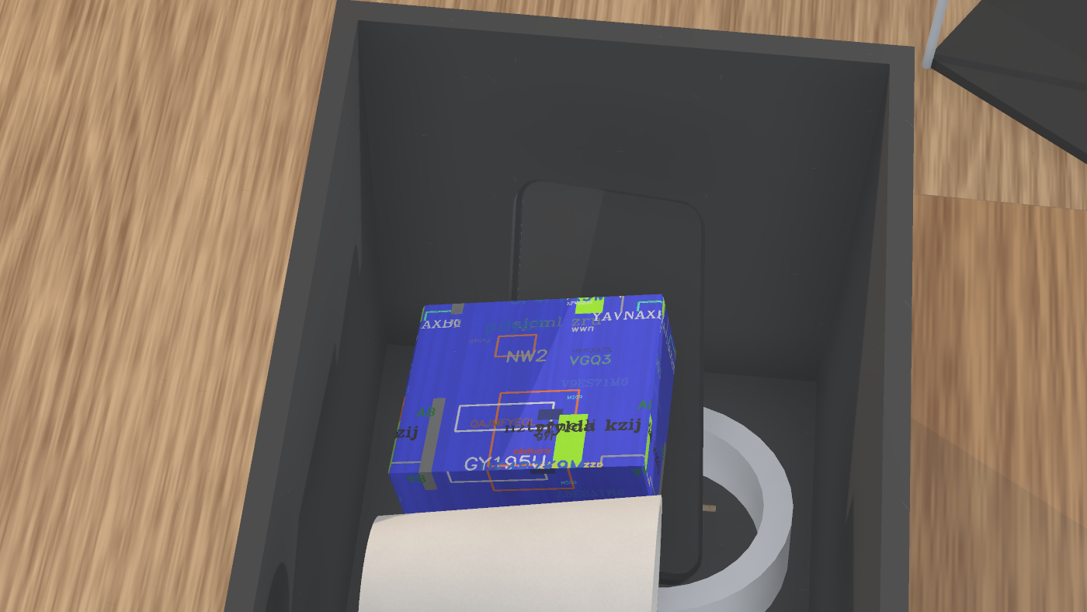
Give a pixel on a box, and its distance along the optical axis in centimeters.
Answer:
(535, 403), 74.5 centimeters

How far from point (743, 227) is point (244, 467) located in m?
1.08

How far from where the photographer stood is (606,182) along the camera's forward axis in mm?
850

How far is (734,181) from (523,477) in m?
0.17

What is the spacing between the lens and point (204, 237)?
200.1cm

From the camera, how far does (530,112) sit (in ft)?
2.68

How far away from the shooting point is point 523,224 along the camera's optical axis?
796 mm

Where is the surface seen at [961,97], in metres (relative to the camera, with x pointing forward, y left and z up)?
(2.093, -0.386, 0.192)

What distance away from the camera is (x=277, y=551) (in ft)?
2.31

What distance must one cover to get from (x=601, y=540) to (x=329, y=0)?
152.9 centimetres

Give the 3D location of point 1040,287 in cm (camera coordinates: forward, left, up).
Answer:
(98.9, -21.7, 0.8)

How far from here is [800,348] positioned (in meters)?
0.94

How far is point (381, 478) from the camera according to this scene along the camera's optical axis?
3.057 feet

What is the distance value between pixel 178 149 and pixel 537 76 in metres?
1.30

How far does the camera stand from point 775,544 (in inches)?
30.02

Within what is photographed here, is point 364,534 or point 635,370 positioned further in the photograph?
point 364,534

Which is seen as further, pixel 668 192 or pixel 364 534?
pixel 364 534
